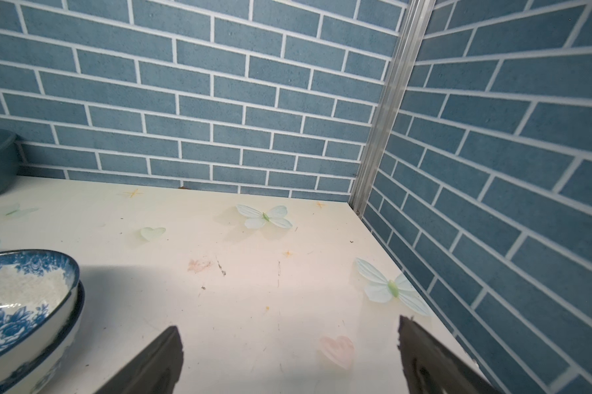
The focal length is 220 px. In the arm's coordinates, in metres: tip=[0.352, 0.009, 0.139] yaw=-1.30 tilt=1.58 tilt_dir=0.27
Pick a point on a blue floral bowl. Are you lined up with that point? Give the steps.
Blue floral bowl: pixel (21, 285)
Going straight down, the gripper lands: below the picture
Offset right in the picture ≈ -0.211 m
Offset up in the picture ≈ 0.075 m
Picture right, in the arm's axes = (cos(yaw), sin(yaw)) = (cos(-1.30), sin(-1.30)) = (0.267, -0.964)
Picture up, in the arm's axes = (-sin(yaw), cos(yaw)) = (0.964, 0.267)
Move = offset right * picture right + offset up * picture up = -0.211 * (0.267, -0.964) + 0.075 * (0.964, 0.267) = (0.016, 0.223) m
Goal = tip + move = (0.352, 0.009) + (0.016, 0.223) = (0.368, 0.232) m
Length of the move = sqrt(0.016^2 + 0.223^2) = 0.224 m
Lined up (within 0.02 m)? 0.224 >= 0.02, so no
